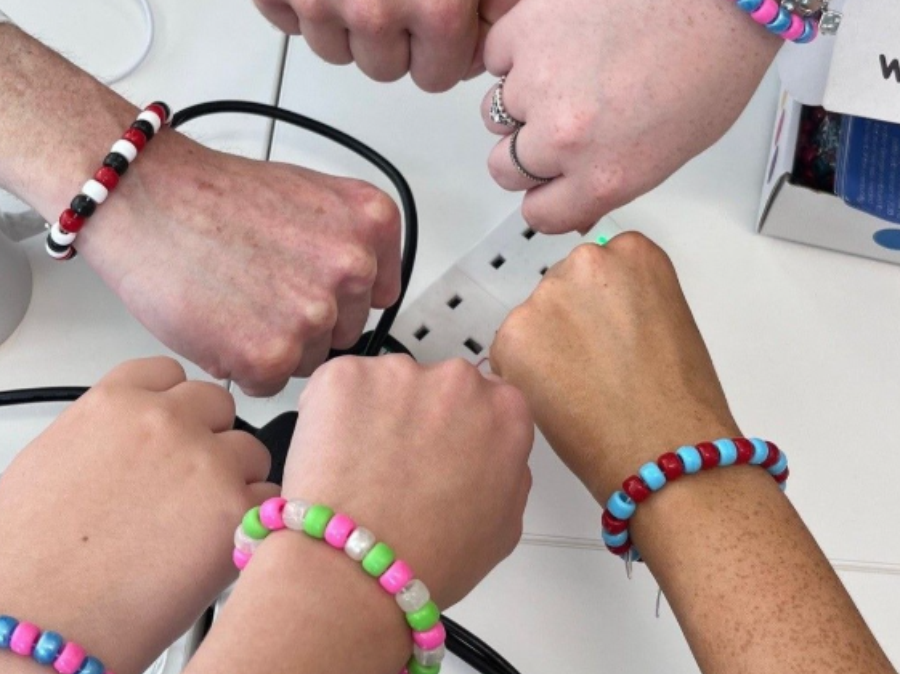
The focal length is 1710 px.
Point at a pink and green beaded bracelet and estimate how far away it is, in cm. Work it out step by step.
Location: (368, 562)
Opposite edges: (267, 499), (445, 650)
Apparent size = sqrt((445 - 267)^2 + (650 - 499)^2) = 233 px
Real size ≈ 6.6 cm
Depth = focal length * real size / apparent size = 1710 * 6.6 / 233 = 48.4 cm
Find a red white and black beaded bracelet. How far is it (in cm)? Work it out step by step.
Location: (105, 180)
Opposite edges: (48, 254), (164, 101)
Apparent size = sqrt((164 - 48)^2 + (254 - 101)^2) = 192 px
Real size ≈ 6.4 cm
Depth = focal length * real size / apparent size = 1710 * 6.4 / 192 = 57.0 cm
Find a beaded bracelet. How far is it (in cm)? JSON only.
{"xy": [32, 650], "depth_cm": 48.4}
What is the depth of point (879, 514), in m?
0.59
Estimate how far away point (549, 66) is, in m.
0.56
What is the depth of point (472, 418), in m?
0.53
